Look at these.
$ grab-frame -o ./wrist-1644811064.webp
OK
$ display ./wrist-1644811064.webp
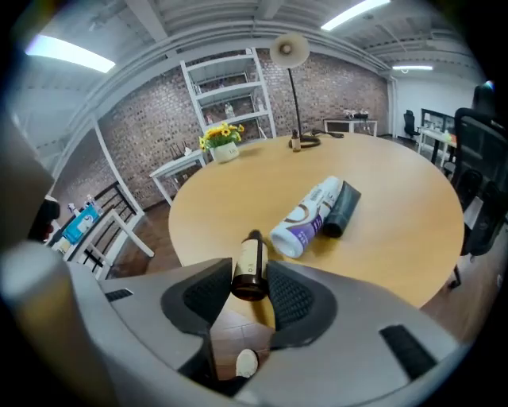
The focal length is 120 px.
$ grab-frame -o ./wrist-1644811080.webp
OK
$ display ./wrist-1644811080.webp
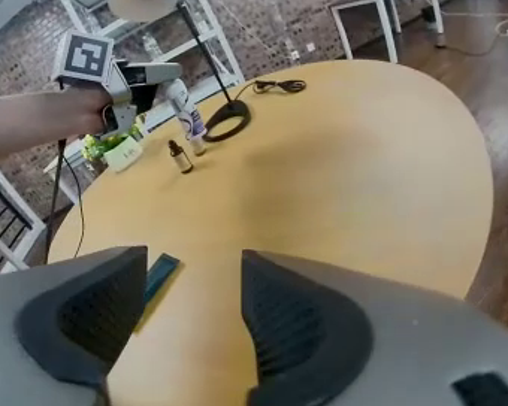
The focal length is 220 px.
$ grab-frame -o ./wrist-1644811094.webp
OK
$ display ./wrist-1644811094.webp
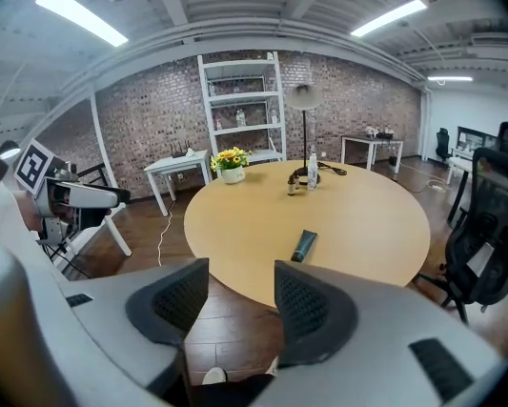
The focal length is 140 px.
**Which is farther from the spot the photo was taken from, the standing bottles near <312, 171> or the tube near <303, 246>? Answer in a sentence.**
Ranking the standing bottles near <312, 171> and the tube near <303, 246> by depth, the farther comes out as the standing bottles.

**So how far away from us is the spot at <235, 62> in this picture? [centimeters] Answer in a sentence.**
The distance between the lens and the spot at <235, 62> is 126.9 centimetres.

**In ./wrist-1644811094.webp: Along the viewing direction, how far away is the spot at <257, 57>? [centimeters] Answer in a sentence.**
The distance from the camera to the spot at <257, 57> is 170.9 centimetres.

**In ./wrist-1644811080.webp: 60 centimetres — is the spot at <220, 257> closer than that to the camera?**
yes

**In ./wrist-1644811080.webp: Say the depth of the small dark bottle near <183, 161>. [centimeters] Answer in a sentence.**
Seen from the camera, the small dark bottle near <183, 161> lies at a depth of 46.6 centimetres.

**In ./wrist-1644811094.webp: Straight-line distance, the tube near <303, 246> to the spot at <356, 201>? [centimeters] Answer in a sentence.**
The tube near <303, 246> and the spot at <356, 201> sit about 33.6 centimetres from each other.

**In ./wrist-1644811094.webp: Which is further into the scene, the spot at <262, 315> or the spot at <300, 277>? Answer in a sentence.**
Of the spot at <262, 315> and the spot at <300, 277>, the one with the larger depth is the spot at <262, 315>.

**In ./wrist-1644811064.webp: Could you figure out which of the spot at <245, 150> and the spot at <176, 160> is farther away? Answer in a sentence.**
Between the spot at <245, 150> and the spot at <176, 160>, the more distant from the lens is the spot at <176, 160>.

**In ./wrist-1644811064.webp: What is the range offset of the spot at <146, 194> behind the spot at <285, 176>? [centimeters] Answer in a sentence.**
With the spot at <285, 176> set to zero depth, the spot at <146, 194> sits at 191.6 centimetres.

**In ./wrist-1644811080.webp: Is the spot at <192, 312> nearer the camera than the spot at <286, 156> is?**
yes

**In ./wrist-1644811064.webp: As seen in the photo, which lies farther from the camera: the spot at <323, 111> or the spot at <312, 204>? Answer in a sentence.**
Checking the spot at <323, 111> against the spot at <312, 204>, the farther from the camera turns out to be the spot at <323, 111>.

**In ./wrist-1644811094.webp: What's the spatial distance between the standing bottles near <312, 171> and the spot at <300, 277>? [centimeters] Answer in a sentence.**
Taking depth into account, the standing bottles near <312, 171> and the spot at <300, 277> are 55.3 centimetres apart.

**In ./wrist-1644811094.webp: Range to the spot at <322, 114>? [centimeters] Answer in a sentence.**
From the lens, the spot at <322, 114> is about 233.8 centimetres away.

